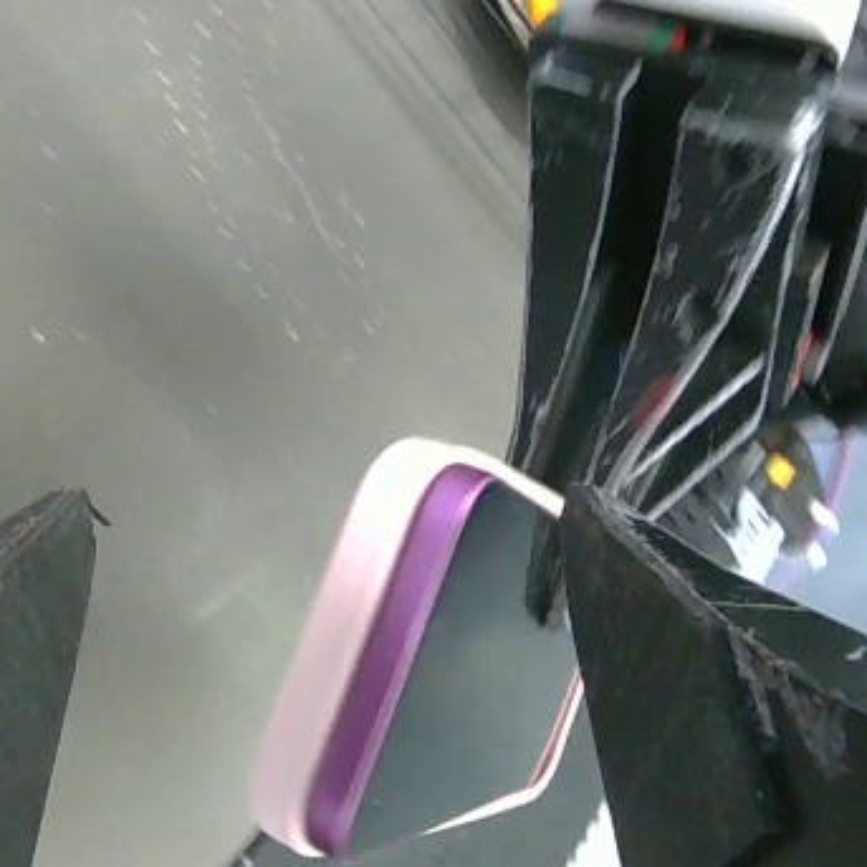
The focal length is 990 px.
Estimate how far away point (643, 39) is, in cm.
20.0
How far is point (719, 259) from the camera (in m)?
0.197
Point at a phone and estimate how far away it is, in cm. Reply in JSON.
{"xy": [430, 701], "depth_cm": 18.0}
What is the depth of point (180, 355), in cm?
39.6
